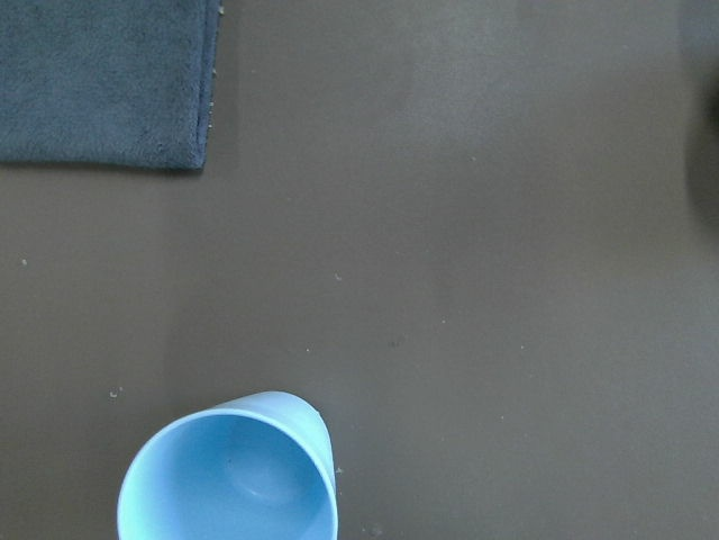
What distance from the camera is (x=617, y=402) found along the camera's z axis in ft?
0.845

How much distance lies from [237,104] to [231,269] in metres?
0.086

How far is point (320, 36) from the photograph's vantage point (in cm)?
27.1

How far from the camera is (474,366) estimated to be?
261mm

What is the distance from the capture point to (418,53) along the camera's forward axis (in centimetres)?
26.9

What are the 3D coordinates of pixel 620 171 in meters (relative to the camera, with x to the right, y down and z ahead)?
(0.131, -0.049, 0.262)

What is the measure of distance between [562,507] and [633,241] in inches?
5.40

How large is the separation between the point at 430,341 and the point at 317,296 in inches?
2.44

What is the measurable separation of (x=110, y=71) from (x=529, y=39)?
215mm

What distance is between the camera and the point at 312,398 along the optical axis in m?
0.264

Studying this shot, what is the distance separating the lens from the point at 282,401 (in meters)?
0.238

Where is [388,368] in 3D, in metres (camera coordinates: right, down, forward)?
(0.014, 0.051, 0.263)

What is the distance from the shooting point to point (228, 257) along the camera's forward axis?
26.8 centimetres

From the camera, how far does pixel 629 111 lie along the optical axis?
26.3 cm

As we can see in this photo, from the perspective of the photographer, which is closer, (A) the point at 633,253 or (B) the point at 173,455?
(B) the point at 173,455

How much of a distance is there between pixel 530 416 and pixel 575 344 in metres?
0.042

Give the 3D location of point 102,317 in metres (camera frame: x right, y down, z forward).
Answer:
(-0.134, 0.026, 0.269)

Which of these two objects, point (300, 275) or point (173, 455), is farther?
point (300, 275)

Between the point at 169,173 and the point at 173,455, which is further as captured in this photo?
the point at 169,173

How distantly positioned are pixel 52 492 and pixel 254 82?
23.6 cm

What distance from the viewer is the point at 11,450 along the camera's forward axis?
268mm
